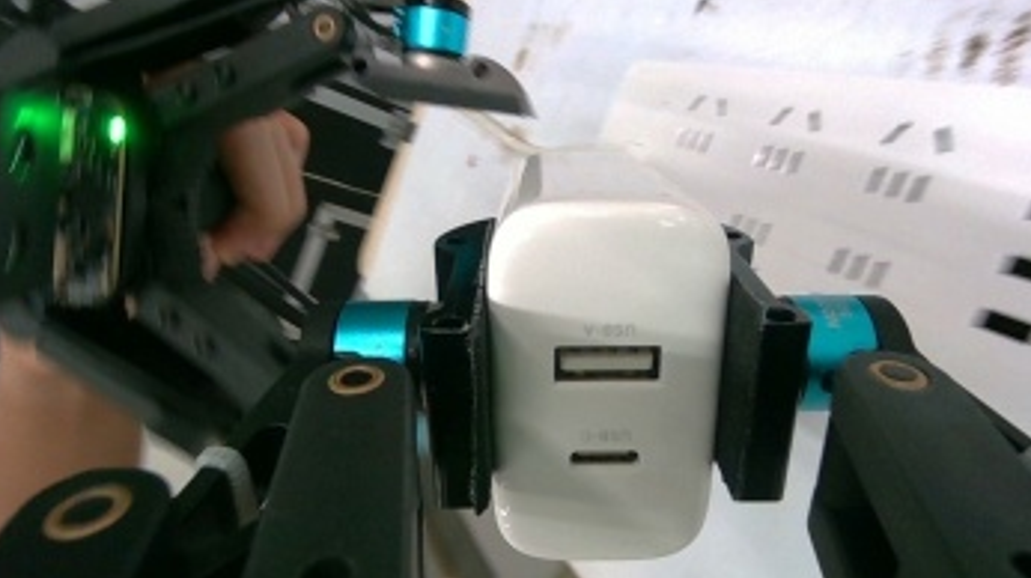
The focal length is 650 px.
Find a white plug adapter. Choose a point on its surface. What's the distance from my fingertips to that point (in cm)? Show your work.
Where the fingertips would meet: pixel (574, 311), depth ≈ 11.2 cm
White plug adapter: pixel (609, 254), depth ≈ 8.5 cm
Forward = object depth − fingertip depth = 8.5 − 11.2 = -2.7 cm
Right of the fingertips ≈ 0.2 cm
Down from the fingertips ≈ -0.9 cm
Total distance = √(forward² + right² + down²) = √((-2.7)² + 0.2² + (-0.9)²) = 2.9 cm
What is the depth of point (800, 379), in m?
0.08
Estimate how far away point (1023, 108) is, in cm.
15.7
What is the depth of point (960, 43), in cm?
20.3
